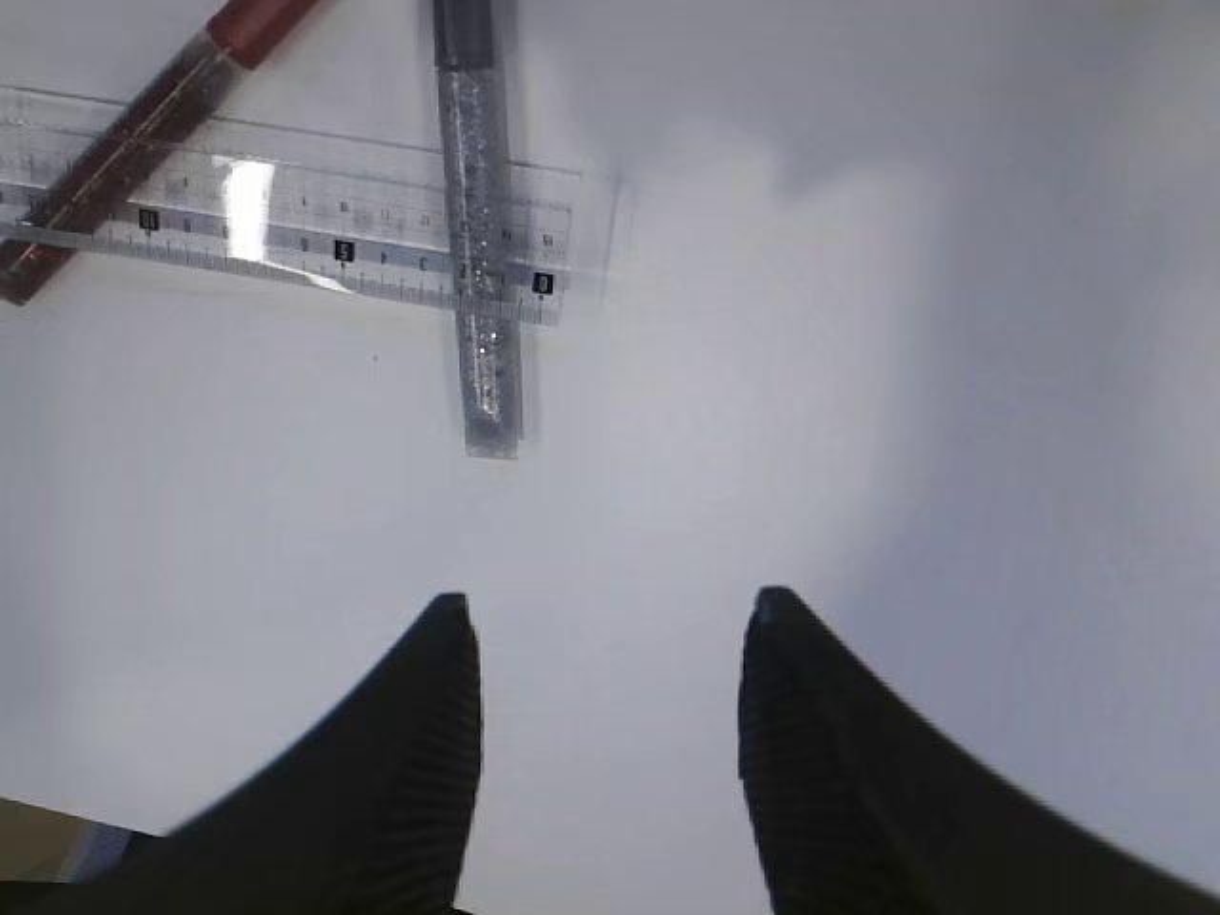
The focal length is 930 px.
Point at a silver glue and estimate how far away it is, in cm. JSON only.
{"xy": [473, 229], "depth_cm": 22.7}
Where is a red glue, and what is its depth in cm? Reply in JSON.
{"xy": [134, 143], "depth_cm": 23.1}
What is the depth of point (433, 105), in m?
0.23
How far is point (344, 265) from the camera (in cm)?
23.2
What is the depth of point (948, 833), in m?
0.07
